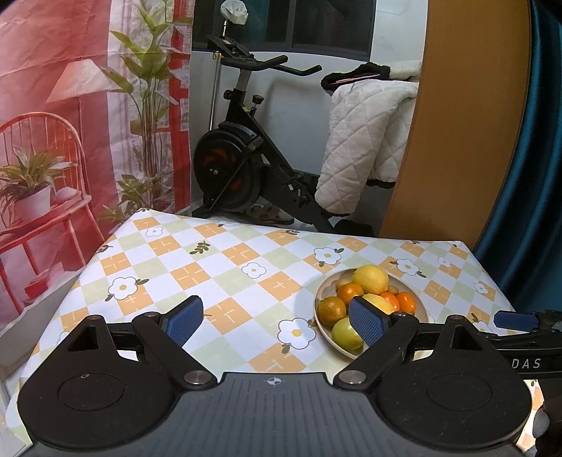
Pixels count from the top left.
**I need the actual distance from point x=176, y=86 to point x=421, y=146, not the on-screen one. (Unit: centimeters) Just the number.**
91.1

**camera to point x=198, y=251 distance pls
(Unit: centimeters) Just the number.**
49.6

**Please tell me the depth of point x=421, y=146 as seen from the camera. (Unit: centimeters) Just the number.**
59.1

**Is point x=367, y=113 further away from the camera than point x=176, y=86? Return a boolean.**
false

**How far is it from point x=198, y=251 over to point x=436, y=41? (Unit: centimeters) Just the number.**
76.7

